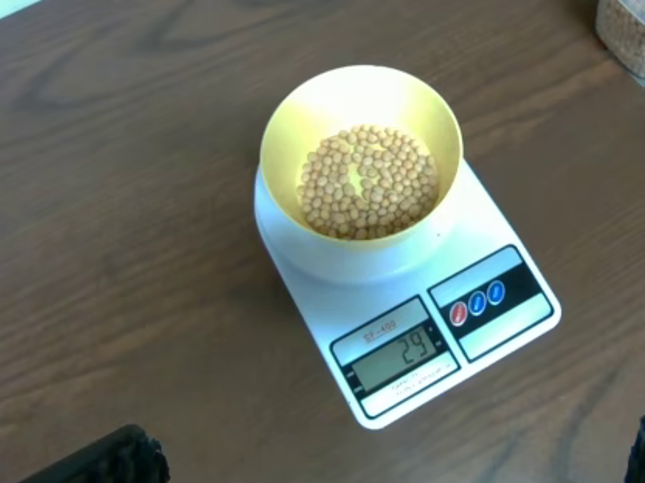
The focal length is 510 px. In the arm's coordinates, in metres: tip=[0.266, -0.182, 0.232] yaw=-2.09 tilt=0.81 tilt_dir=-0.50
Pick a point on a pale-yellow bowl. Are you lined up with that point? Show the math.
Pale-yellow bowl: at (354, 95)
Where the gripper would land if it went straight down: (403, 460)
Offset right in the image: about -0.033 m
Offset up in the image: about 0.224 m
Image right, in the arm's axes = (cos(yaw), sin(yaw)) = (cos(-2.09), sin(-2.09)) = (-0.496, -0.868)
Image up, in the arm's axes = (-sin(yaw), cos(yaw)) = (0.868, -0.496)
Move = offset right * image right + offset up * image up = -0.033 * (-0.496, -0.868) + 0.224 * (0.868, -0.496) = (0.211, -0.082) m
Target = tip + move = (0.266, -0.182) + (0.211, -0.082) = (0.477, -0.264) m
Length of the move = sqrt(0.211^2 + (-0.082)^2) = 0.226 m
Lined up (within 0.02 m)? 0.226 >= 0.02, so no
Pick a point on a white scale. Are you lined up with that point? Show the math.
White scale: at (416, 327)
Where the gripper would land if it went straight down: (403, 460)
Offset right in the image: about 0.008 m
Offset up in the image: about 0.081 m
Image right, in the arm's axes = (cos(yaw), sin(yaw)) = (cos(-2.09), sin(-2.09)) = (-0.496, -0.868)
Image up, in the arm's axes = (-sin(yaw), cos(yaw)) = (0.868, -0.496)
Move = offset right * image right + offset up * image up = 0.008 * (-0.496, -0.868) + 0.081 * (0.868, -0.496) = (0.066, -0.047) m
Target = tip + move = (0.266, -0.182) + (0.066, -0.047) = (0.332, -0.229) m
Length of the move = sqrt(0.066^2 + (-0.047)^2) = 0.081 m
Lined up (within 0.02 m)? 0.081 >= 0.02, so no
